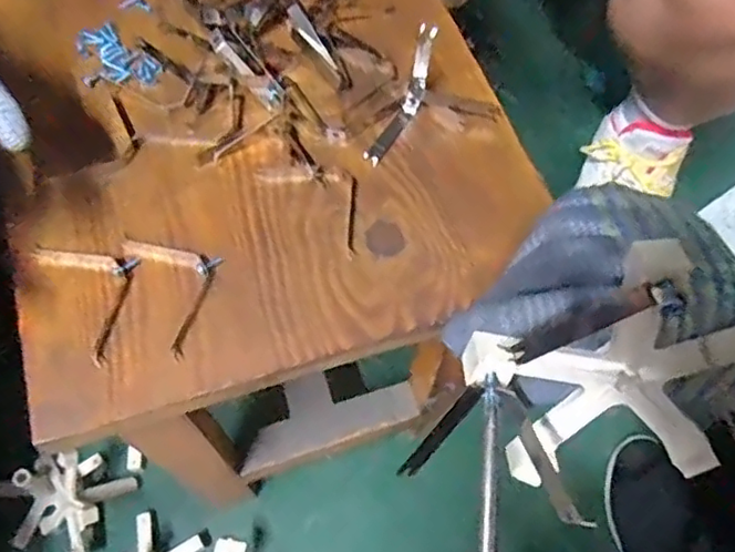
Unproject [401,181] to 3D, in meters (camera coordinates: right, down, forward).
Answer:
(0.020, -0.055, 0.387)

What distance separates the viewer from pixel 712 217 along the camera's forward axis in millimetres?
844

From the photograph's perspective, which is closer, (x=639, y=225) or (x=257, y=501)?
(x=639, y=225)

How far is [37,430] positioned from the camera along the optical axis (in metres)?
0.32

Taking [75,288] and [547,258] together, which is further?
[75,288]

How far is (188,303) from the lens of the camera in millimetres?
349

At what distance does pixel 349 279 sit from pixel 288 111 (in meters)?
0.12

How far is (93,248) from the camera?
1.174 ft

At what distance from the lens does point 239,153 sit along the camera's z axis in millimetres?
391

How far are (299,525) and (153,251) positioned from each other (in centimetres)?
42.8

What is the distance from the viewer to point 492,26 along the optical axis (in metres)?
0.98

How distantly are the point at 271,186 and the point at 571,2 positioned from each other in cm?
78.4

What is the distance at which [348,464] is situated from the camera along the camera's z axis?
0.72 metres

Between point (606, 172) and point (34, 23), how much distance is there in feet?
2.05

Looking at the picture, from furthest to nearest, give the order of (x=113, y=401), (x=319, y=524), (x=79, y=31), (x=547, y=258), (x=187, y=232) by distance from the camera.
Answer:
(x=319, y=524) > (x=79, y=31) > (x=187, y=232) > (x=113, y=401) > (x=547, y=258)

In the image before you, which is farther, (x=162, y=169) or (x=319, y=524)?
(x=319, y=524)

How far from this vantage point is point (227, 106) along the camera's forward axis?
0.40m

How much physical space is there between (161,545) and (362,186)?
18.77 inches

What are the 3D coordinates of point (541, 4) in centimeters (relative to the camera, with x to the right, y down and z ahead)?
(26.4, -40.9, 100.8)

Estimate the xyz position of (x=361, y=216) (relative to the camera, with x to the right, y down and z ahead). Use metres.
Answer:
(-0.003, -0.033, 0.375)

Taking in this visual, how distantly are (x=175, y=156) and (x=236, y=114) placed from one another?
0.04 m

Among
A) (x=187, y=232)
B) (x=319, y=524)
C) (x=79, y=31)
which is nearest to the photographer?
(x=187, y=232)

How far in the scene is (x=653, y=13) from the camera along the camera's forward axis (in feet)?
1.73
